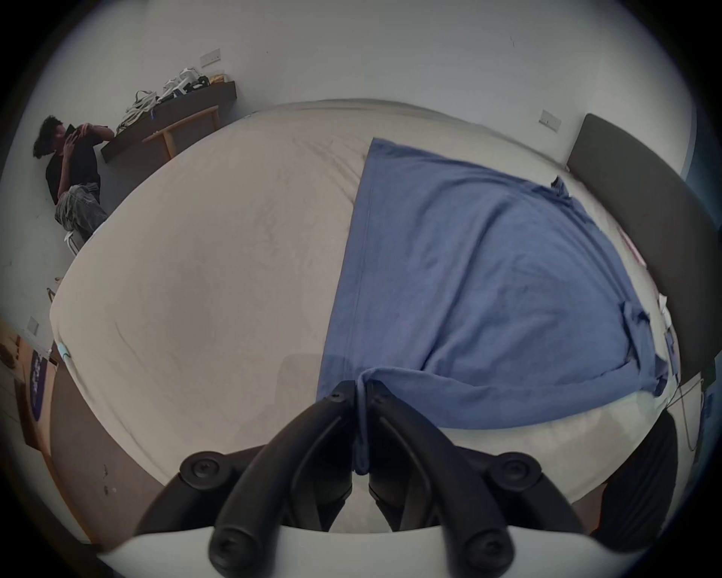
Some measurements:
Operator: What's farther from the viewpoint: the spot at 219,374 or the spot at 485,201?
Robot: spot at 485,201
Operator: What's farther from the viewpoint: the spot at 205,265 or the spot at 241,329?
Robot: spot at 205,265
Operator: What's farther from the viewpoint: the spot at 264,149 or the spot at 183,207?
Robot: spot at 264,149
